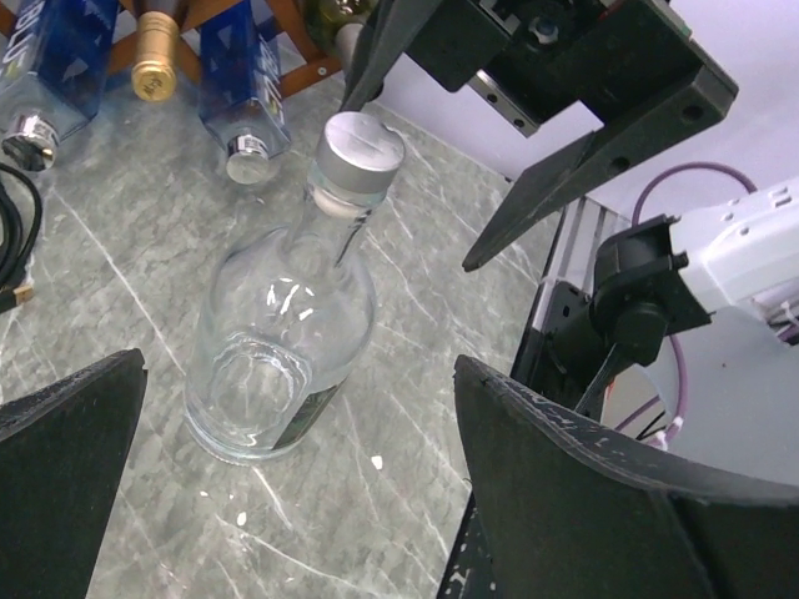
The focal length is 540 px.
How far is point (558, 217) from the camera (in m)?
0.656
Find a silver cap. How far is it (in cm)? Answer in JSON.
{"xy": [358, 156], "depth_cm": 19.7}
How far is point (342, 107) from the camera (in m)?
0.246
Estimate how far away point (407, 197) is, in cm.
58.5
